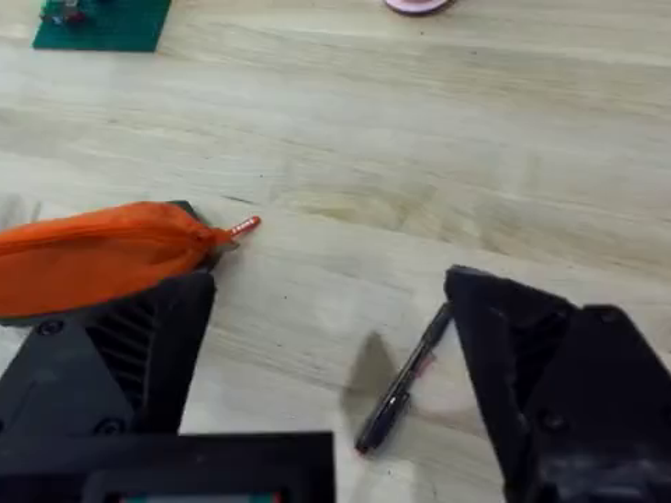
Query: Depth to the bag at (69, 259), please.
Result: 40.2 cm
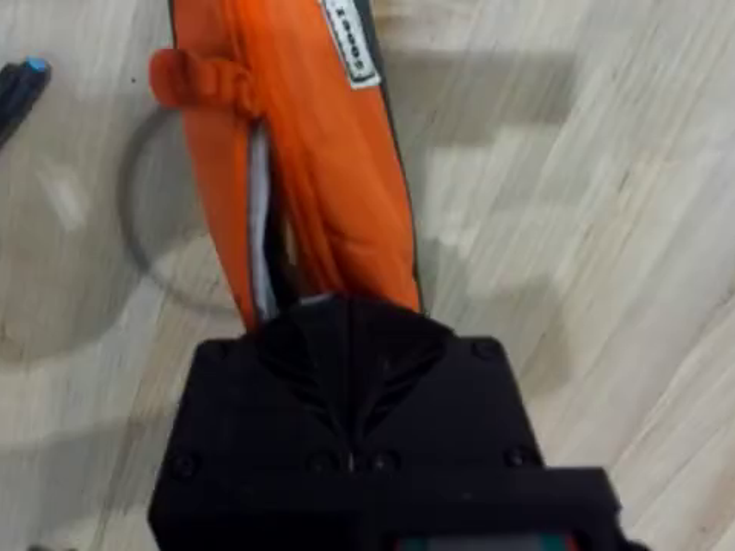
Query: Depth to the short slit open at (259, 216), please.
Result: 18.4 cm
